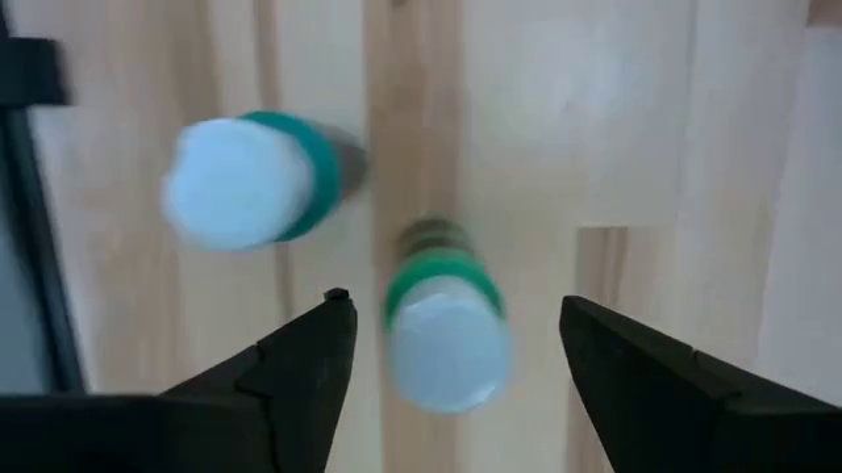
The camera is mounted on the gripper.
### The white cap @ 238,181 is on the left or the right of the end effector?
left

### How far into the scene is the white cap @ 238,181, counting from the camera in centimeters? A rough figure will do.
8

